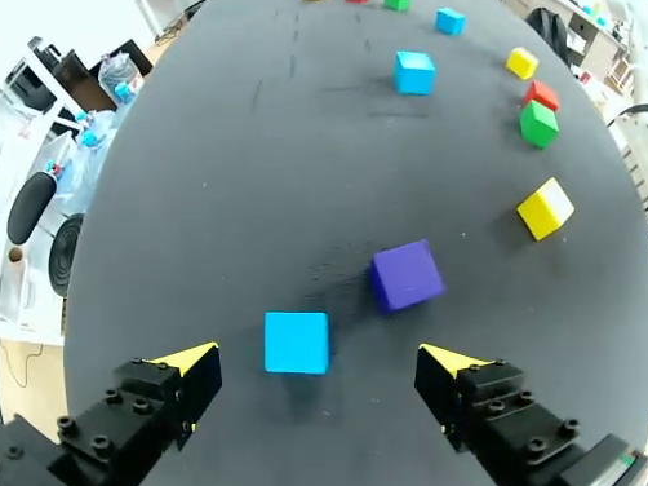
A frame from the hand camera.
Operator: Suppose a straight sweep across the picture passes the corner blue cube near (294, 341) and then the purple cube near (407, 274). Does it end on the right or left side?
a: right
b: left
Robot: a: right
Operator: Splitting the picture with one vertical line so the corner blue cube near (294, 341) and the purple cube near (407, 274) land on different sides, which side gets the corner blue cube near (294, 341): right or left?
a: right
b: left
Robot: b: left
